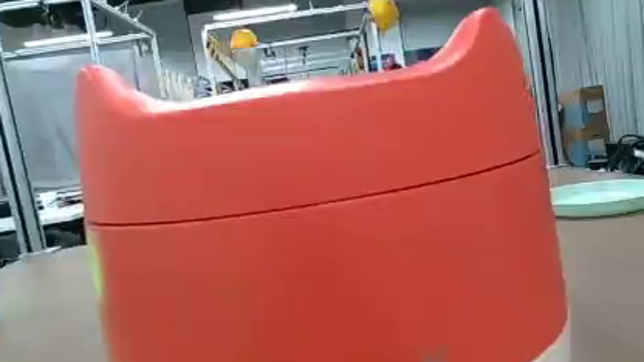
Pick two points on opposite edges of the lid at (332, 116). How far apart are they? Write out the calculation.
Physical size ≈ 13.8 cm
Endpoints: (81, 153), (527, 88)
Size in the image = √((527 - 81)² + (153 - 88)²) = 451 px
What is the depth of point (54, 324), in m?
0.648
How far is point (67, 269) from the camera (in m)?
0.982
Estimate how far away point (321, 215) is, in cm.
15.5
